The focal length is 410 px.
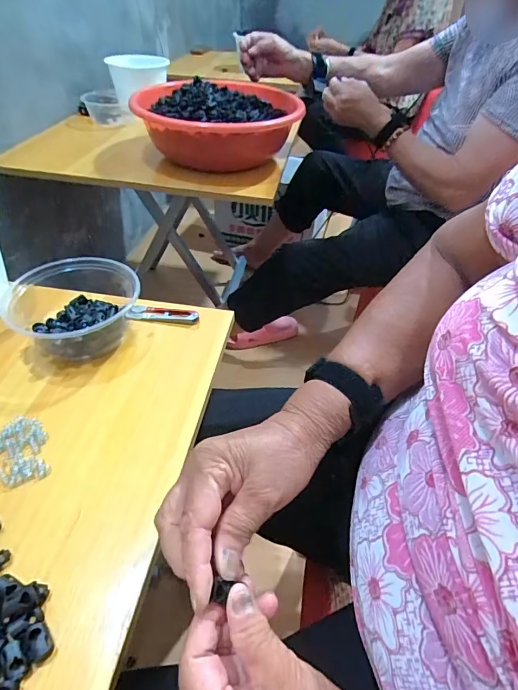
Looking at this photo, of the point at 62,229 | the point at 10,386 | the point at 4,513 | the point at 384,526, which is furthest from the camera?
the point at 62,229

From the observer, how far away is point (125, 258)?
1378 millimetres

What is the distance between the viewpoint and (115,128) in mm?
1017

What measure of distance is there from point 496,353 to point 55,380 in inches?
15.45

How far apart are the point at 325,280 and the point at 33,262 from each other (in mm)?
739

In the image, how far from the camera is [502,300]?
0.211m

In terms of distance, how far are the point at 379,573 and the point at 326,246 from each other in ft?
2.502

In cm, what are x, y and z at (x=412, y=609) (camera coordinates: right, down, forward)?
(8.5, 14.7, 22.9)

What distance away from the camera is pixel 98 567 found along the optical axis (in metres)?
0.295

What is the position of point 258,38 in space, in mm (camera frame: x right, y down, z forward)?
(-1, -607, 809)

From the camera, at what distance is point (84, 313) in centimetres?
44.2

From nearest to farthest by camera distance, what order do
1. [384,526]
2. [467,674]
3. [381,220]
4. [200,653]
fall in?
[467,674] < [200,653] < [384,526] < [381,220]

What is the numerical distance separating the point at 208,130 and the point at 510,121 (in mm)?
513

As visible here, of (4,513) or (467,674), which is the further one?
(4,513)

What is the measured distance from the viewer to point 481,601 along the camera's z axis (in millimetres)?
186

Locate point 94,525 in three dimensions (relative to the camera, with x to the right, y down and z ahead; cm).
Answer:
(-12.7, 13.9, 31.6)

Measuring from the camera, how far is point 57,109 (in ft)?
3.339

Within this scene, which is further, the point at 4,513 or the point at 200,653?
the point at 4,513

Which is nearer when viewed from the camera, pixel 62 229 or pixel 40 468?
pixel 40 468

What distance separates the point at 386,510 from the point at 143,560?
17.6 cm

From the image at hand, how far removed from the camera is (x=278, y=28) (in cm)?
225.0

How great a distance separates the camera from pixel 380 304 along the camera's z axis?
0.345m

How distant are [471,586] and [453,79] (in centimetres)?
97.7
